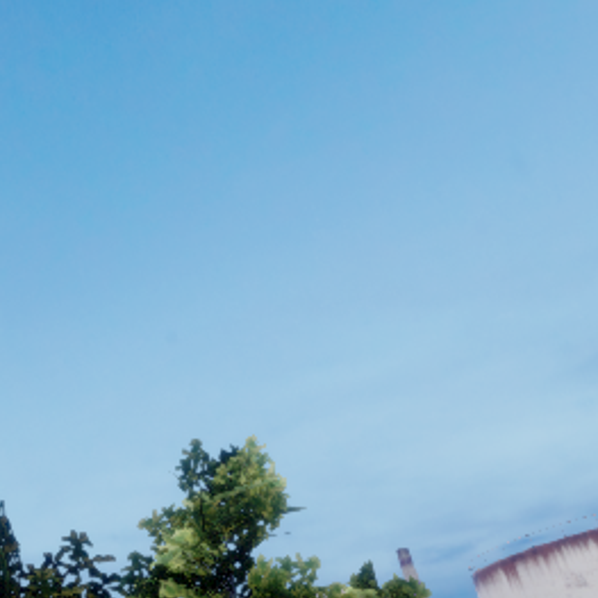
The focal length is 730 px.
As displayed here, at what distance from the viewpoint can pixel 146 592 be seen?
1216cm

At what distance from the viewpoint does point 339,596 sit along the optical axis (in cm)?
1204

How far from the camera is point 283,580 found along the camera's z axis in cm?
1206

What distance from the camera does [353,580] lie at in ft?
82.2

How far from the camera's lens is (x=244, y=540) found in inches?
451
